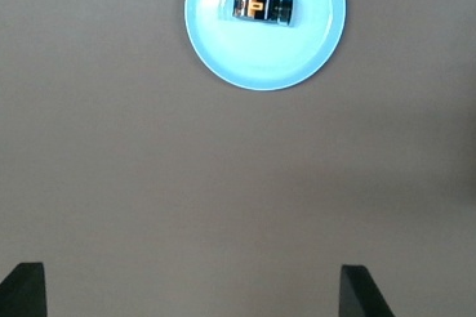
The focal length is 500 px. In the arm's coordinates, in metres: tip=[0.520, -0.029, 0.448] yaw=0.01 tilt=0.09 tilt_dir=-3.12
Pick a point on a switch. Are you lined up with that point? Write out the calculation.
Switch: at (256, 5)
Spot straight below the gripper: (251, 121)
Gap right in the image ≈ 0.009 m
Gap up in the image ≈ 0.136 m
Image right, in the arm's axes = (cos(yaw), sin(yaw)) = (cos(0.01), sin(0.01)) = (1.000, 0.010)
Image up, in the arm's axes = (-sin(yaw), cos(yaw)) = (-0.010, 1.000)
Move = gap right × image right + gap up × image up = 0.009 × (1.000, 0.010) + 0.136 × (-0.010, 1.000) = (0.008, 0.136) m
Target = tip + move = (0.520, -0.029) + (0.008, 0.136) = (0.528, 0.107) m
Distance to move = √(0.008² + 0.136²) = 0.136 m
Lined up (within 0.02 m)? 0.136 ≥ 0.02, so no
